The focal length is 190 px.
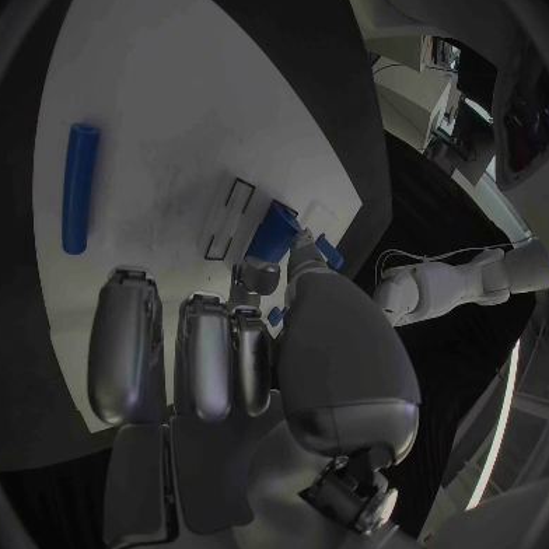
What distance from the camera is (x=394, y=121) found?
3.822ft

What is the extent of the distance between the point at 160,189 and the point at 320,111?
14.2 cm

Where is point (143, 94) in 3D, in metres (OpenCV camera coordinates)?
(-0.063, -0.071, 0.062)

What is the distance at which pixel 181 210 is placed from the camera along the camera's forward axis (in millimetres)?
115

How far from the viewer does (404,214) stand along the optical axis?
44.66 inches

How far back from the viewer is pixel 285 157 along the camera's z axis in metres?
0.15

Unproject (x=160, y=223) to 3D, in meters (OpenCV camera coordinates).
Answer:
(-0.075, -0.028, 0.109)

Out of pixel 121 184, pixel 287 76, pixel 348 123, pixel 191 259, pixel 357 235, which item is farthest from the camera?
pixel 357 235

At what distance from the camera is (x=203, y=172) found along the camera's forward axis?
0.11 m

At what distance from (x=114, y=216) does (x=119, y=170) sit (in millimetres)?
23

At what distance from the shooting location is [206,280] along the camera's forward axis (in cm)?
17.1

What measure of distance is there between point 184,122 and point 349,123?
178 millimetres

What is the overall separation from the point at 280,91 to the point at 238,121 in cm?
3.8

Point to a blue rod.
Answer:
[79, 186]

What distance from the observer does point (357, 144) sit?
0.21 metres

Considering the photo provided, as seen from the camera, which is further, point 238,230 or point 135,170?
point 238,230

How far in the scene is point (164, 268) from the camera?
13.0 centimetres
